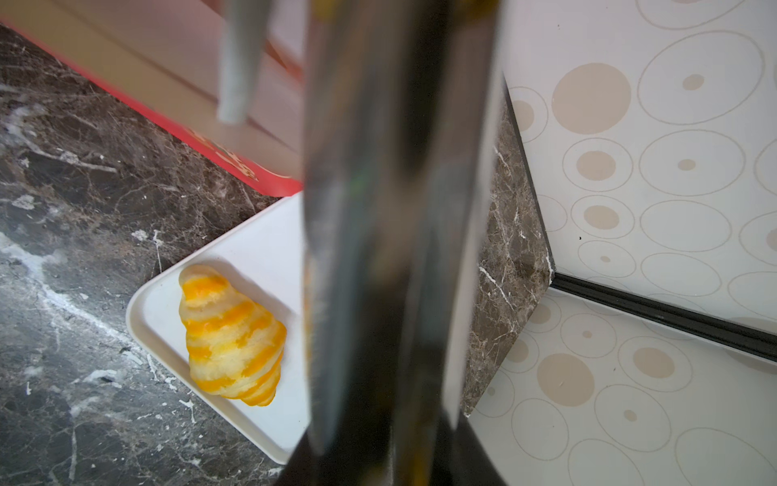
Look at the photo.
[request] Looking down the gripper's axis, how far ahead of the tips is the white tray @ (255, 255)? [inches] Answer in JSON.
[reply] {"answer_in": 7.0}
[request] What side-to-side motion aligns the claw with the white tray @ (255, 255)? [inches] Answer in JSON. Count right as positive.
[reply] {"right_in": -5.4}
